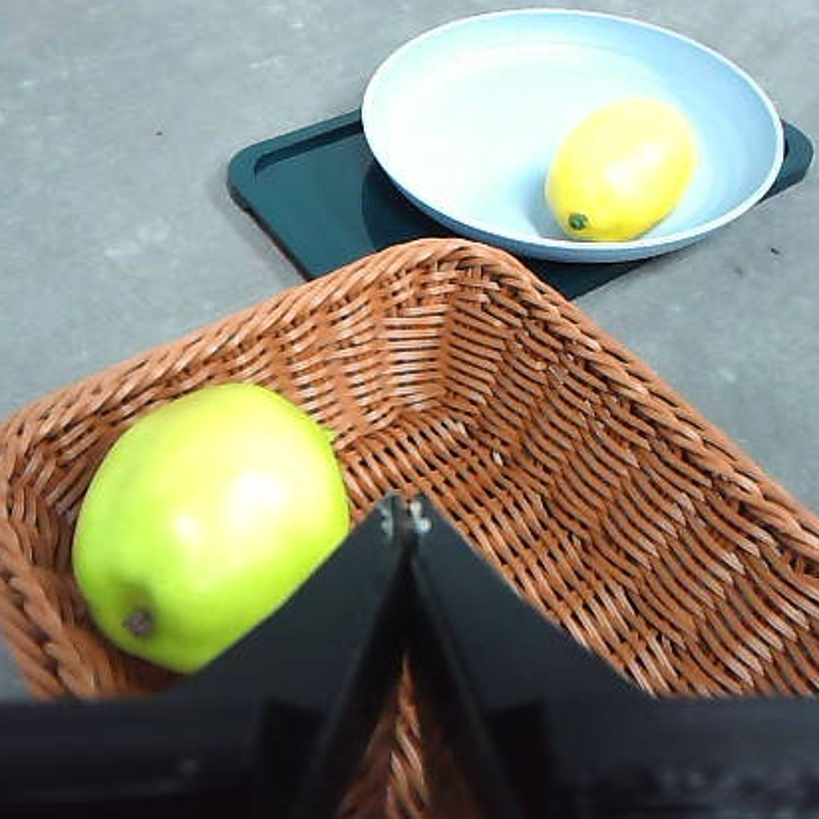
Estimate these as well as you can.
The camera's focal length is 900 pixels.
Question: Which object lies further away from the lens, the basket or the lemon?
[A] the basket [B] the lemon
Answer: [B] the lemon

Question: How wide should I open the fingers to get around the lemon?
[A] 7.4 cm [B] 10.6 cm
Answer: [A] 7.4 cm

